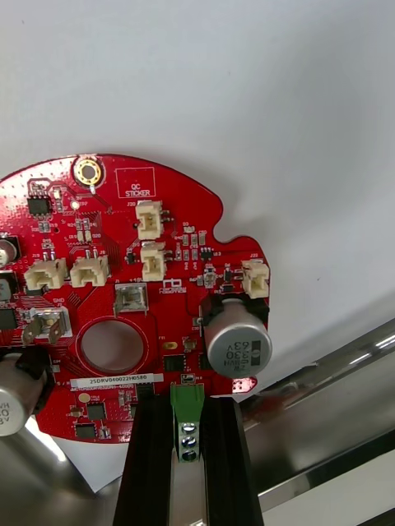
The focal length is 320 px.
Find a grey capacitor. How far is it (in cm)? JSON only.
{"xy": [234, 340], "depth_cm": 8.6}
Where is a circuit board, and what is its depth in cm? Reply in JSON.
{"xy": [148, 251], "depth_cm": 8.4}
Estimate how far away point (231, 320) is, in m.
0.086
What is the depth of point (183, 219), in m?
0.085
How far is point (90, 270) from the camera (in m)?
0.086
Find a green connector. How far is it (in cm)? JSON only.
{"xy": [187, 404], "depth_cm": 9.8}
